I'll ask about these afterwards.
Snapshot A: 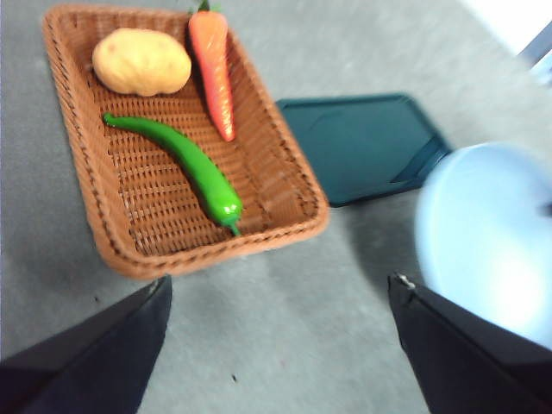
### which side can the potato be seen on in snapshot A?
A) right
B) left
B

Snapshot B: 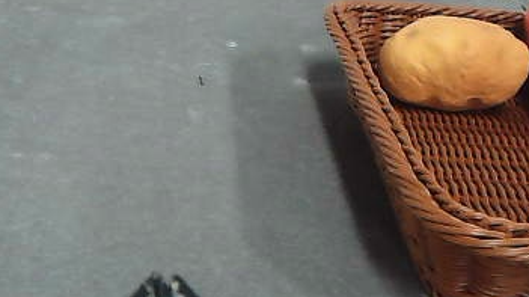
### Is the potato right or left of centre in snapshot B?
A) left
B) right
B

